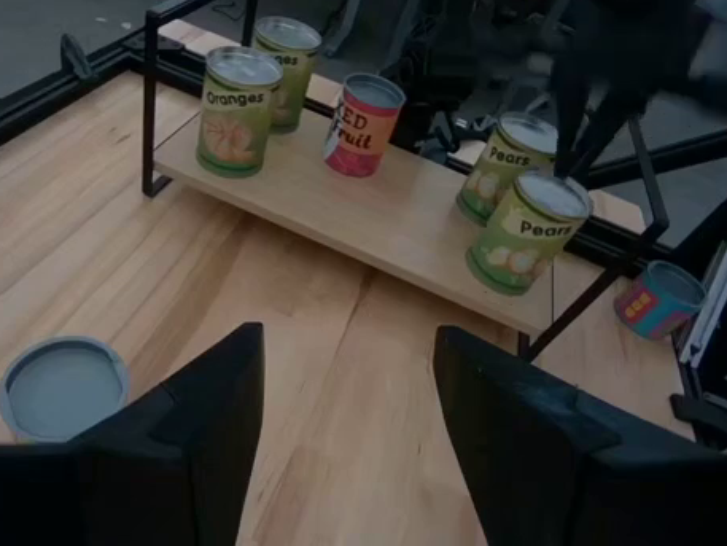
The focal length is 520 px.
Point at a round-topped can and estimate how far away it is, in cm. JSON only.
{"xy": [369, 102], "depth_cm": 50.0}
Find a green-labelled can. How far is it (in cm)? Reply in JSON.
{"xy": [288, 39], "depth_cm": 51.0}
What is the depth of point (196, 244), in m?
0.489
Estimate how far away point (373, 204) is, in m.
0.521
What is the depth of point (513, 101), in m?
2.863
